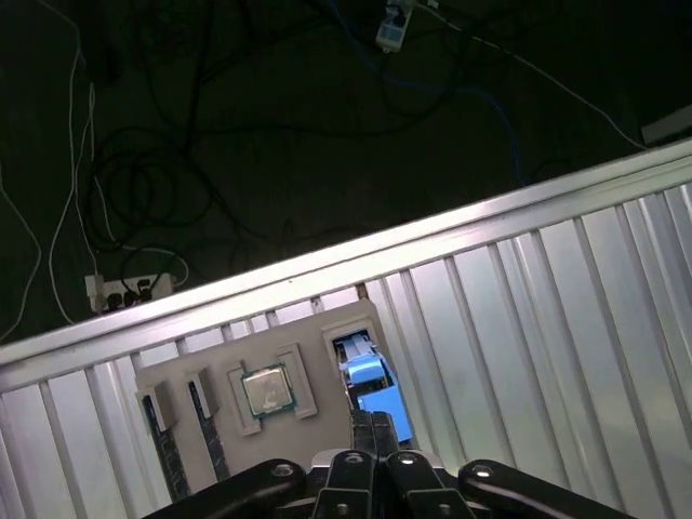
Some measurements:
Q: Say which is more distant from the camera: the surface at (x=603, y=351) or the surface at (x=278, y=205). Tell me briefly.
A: Farther: the surface at (x=278, y=205)
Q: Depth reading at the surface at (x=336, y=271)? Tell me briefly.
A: 36.8 cm.
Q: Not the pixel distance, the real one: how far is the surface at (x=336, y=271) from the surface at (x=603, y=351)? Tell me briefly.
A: Around 24.5 cm.
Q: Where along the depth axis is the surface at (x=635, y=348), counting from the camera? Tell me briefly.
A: I'd estimate 37.4 cm.
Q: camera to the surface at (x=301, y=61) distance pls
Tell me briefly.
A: Estimated at 121.6 cm.
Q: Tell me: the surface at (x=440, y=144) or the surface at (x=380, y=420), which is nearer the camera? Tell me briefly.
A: The surface at (x=380, y=420), I think.
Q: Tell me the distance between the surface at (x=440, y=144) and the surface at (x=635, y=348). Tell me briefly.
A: Around 95.4 cm.
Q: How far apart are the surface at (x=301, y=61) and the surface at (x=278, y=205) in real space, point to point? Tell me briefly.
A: Somewhere around 42.1 cm.
